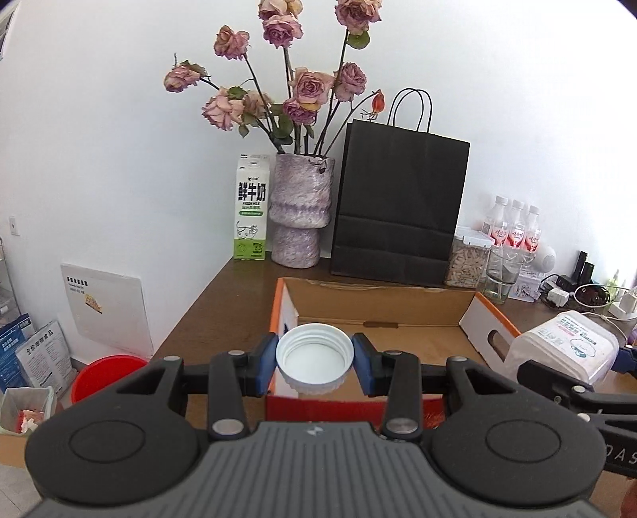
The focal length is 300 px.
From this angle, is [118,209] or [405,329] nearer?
[405,329]

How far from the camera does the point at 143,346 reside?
3.007 ft

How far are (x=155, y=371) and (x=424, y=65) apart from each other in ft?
2.509

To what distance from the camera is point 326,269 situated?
66.9 centimetres

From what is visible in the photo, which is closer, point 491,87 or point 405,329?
point 405,329

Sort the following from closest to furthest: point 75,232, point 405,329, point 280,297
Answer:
point 280,297
point 405,329
point 75,232

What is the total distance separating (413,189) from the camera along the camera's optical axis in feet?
1.882

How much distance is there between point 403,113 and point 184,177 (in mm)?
563

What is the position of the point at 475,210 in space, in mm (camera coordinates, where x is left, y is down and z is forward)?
(-411, -144, 678)

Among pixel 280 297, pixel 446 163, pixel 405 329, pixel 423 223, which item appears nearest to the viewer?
pixel 280 297

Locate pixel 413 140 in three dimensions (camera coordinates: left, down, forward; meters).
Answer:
(-0.198, -0.256, 0.546)

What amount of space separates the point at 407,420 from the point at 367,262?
576 millimetres

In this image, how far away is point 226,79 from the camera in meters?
0.600

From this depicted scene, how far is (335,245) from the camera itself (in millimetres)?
620

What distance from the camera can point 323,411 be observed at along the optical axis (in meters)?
0.231

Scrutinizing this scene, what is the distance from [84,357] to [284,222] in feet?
3.854

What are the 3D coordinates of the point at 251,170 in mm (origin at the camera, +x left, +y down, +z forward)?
(135, -201, 593)

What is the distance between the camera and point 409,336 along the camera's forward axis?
1.450 feet

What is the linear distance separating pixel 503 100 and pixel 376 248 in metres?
0.525

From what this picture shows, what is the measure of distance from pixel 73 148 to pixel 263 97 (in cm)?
69.8

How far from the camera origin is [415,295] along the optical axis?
0.452m

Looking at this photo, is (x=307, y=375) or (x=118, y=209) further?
(x=118, y=209)

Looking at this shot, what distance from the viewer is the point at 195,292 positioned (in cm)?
82.1
